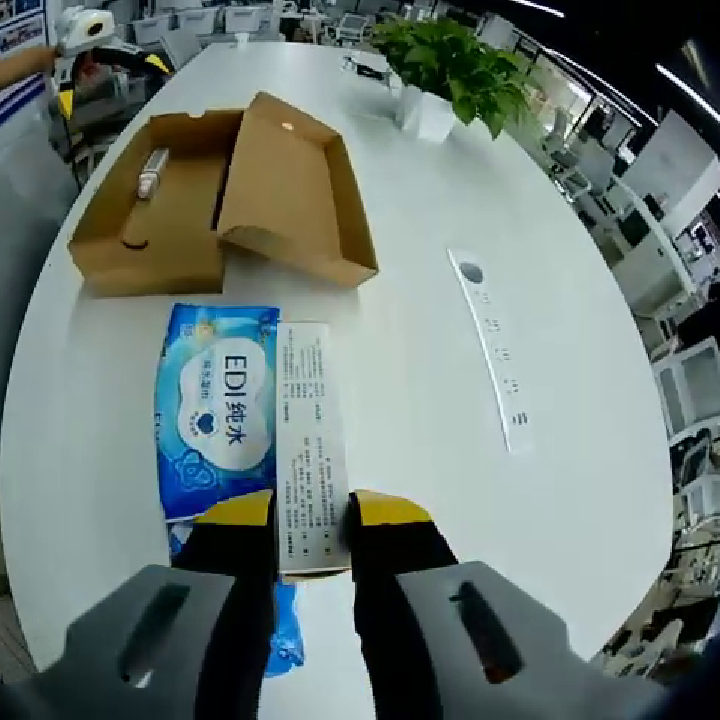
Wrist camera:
### Looking at a transparency of this image from the side where it reads correctly, is the blue wipes pack to the right or left?
Left.

### The blue wipes pack would end up on which side, right or left, if the picture were turned through 360°?
Left.

